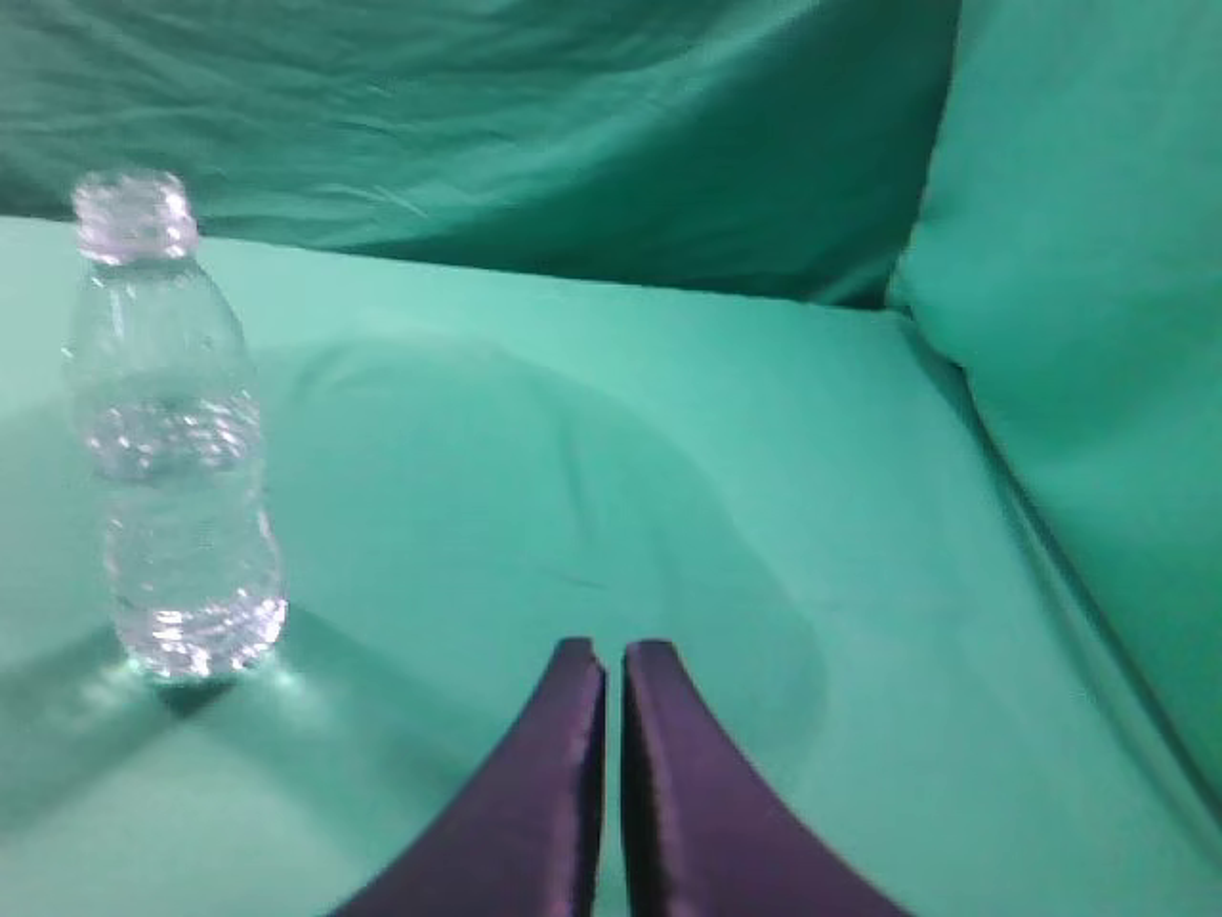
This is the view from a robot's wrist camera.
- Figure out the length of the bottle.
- That's around 0.175 m.
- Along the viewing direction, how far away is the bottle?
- Its depth is about 0.284 m.
